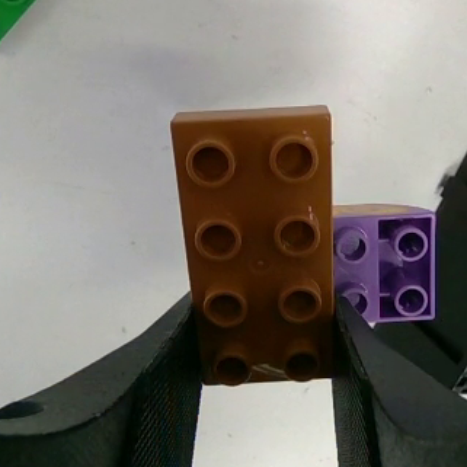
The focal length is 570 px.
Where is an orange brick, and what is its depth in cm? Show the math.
Pixel: (255, 166)
Opposite edges: (186, 249), (330, 242)
Size in pixels = sqrt((330 - 186)^2 + (249 - 242)^2) = 144 px
Actual size ≈ 3.2 cm
Depth = focal length * actual size / size in pixels = 570 * 3.2 / 144 = 12.7 cm
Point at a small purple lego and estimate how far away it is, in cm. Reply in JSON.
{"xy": [384, 243], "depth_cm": 15.7}
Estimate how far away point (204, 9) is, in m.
0.23
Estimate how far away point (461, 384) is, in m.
0.32
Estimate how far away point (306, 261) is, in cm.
12.9
